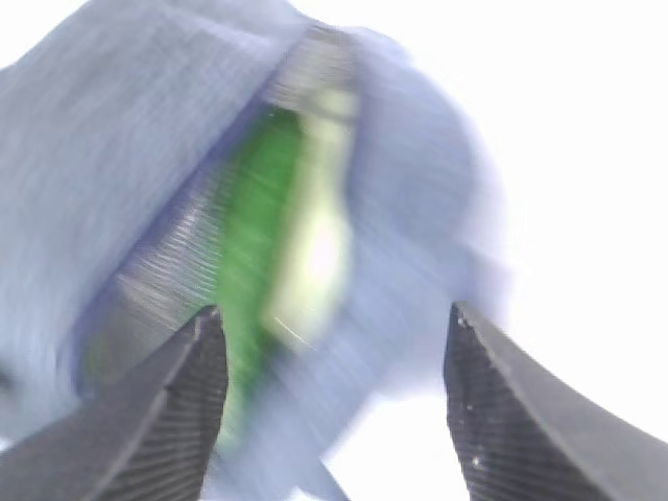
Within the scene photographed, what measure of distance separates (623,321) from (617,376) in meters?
0.018

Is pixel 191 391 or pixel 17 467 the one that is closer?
pixel 17 467

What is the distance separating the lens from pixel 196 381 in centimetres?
9.7

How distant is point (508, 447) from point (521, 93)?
200 mm

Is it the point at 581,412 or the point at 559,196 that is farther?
the point at 559,196

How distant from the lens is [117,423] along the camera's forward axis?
73 mm

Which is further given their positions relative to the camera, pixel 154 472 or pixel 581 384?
pixel 581 384

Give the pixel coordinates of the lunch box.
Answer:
[318, 251]

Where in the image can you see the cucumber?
(256, 271)

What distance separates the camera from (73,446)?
6.7cm

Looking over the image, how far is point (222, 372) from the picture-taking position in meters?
0.116

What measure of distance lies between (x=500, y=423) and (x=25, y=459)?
0.224ft

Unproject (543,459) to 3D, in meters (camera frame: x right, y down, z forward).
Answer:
(0.027, 0.030, 0.068)

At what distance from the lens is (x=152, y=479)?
7.5 cm

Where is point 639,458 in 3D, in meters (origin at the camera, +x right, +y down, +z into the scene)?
(0.037, 0.028, 0.063)

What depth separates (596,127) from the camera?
19.9 centimetres

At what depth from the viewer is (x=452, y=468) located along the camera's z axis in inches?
9.92

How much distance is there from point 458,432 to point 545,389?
0.031 metres

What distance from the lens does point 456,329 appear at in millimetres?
107
